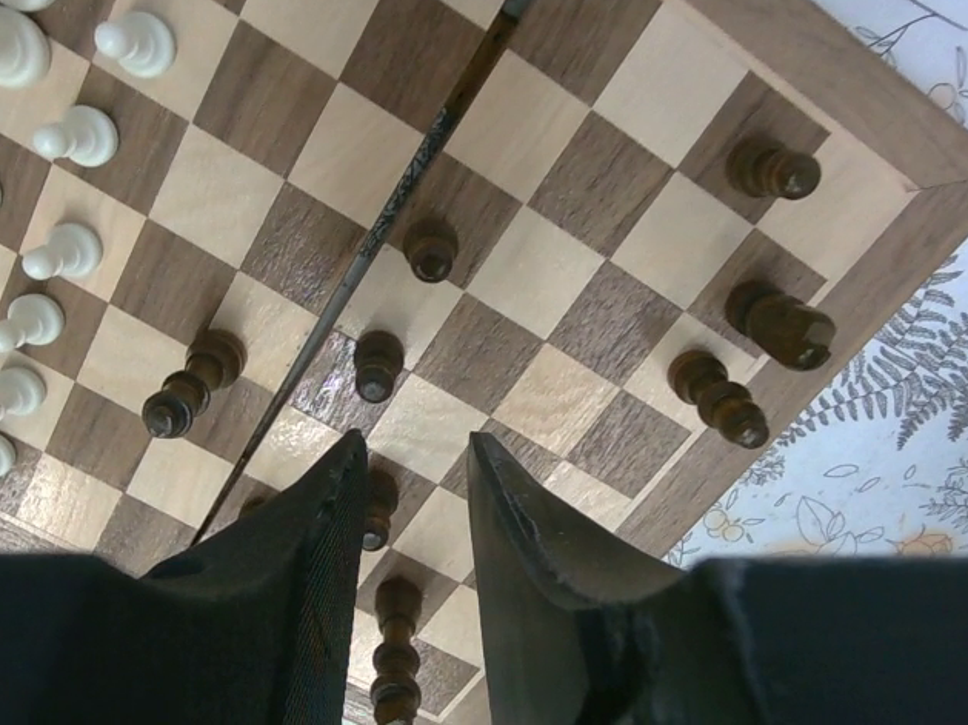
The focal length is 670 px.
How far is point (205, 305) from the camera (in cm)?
20.2
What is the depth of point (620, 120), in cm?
18.1
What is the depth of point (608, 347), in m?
0.206
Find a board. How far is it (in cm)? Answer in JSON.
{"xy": [613, 236], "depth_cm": 19.3}
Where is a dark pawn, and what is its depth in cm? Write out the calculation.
Location: (730, 413)
Opposite edges: (702, 419), (738, 383)
Size in the image = √((738 − 702)² + (419 − 383)²) = 51 px
Actual size ≈ 1.4 cm
Distance from the camera = focal length × actual size / size in the image = 670 × 1.4 / 51 = 18.4 cm
